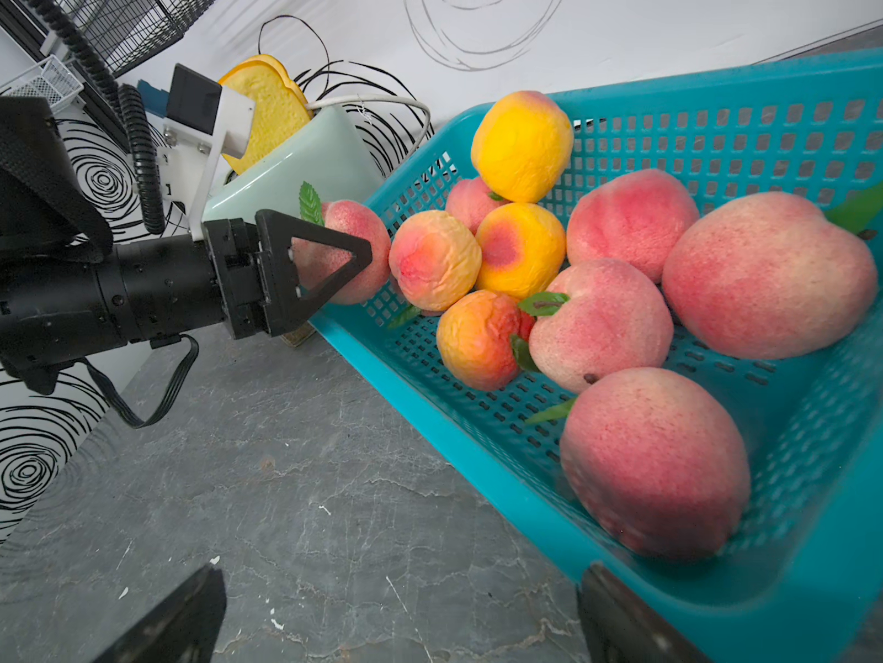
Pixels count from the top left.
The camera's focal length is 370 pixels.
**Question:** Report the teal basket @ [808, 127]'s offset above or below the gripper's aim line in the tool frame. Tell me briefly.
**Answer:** It's 3.5 in up.

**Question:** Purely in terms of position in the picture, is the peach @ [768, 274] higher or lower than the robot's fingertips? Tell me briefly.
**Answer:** The peach @ [768, 274] is higher in the picture.

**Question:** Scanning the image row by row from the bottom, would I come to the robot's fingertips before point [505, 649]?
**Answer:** No.

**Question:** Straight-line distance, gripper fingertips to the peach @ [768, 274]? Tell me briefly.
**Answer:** Distance is 7.9 in.

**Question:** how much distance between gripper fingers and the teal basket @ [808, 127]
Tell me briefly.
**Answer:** That's about 11.0 in.

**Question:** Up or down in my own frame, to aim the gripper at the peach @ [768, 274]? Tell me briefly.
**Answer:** You'd move up.

